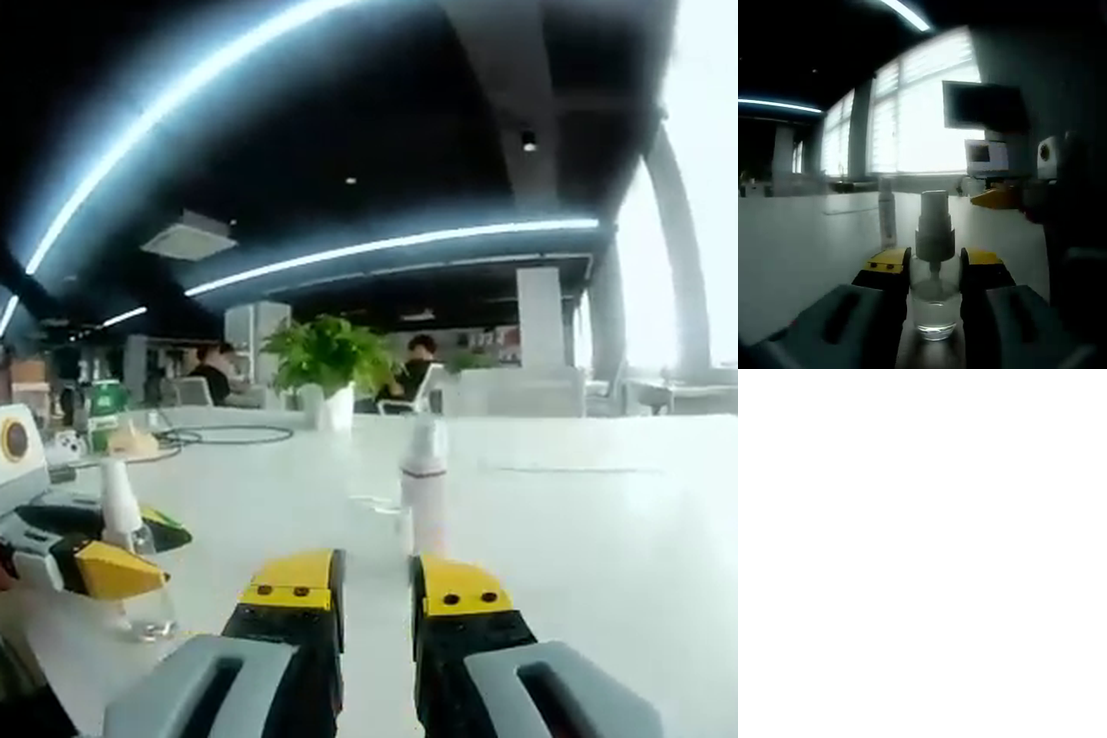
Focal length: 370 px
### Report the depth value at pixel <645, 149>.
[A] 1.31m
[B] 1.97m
[B]

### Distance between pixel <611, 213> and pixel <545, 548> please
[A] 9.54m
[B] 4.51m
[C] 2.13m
[B]

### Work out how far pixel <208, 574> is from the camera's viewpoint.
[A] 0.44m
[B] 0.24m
[B]

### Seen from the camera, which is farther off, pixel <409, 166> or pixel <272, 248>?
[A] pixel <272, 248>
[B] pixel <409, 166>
[A]

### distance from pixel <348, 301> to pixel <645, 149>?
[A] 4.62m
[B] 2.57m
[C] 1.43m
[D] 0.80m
[A]

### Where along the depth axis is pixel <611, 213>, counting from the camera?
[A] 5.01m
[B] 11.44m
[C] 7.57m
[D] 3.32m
[D]

